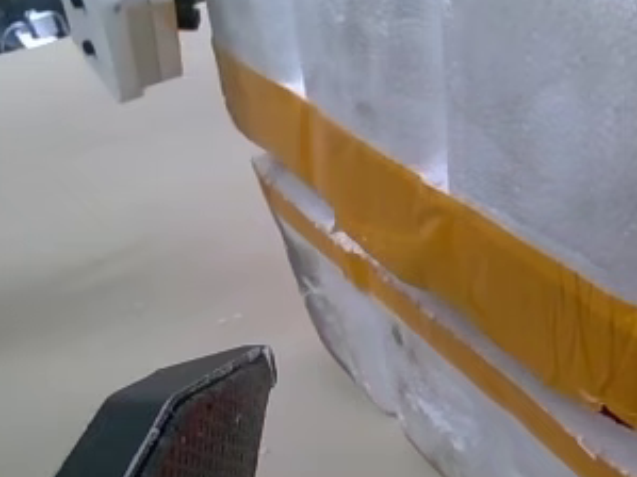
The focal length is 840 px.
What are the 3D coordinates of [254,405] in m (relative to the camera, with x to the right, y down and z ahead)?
(-0.007, 0.019, 0.097)

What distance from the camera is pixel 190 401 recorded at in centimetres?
8.0

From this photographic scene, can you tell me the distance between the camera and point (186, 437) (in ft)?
0.253

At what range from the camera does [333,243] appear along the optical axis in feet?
1.003

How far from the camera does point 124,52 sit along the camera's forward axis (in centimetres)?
33.5

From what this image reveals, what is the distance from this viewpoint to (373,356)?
1.071 feet

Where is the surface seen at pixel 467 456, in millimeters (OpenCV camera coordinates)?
(52, 77, 286)

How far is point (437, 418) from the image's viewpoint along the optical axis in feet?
0.963

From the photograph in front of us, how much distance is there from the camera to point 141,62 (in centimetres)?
34.0

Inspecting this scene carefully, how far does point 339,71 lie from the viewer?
0.797 feet

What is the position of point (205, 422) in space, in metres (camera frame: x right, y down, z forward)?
(-0.011, 0.018, 0.082)

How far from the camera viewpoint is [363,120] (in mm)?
239
